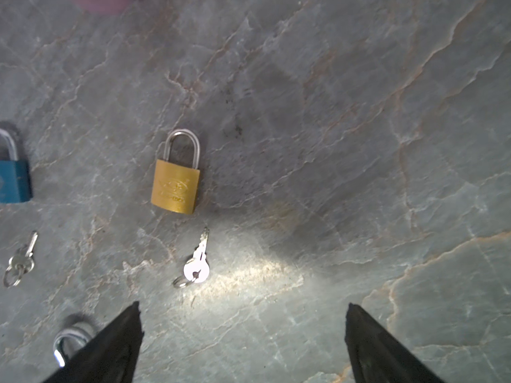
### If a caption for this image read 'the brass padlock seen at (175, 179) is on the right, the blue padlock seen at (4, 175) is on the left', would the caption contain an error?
No.

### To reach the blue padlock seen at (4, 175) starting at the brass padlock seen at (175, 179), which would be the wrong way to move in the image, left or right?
Right.

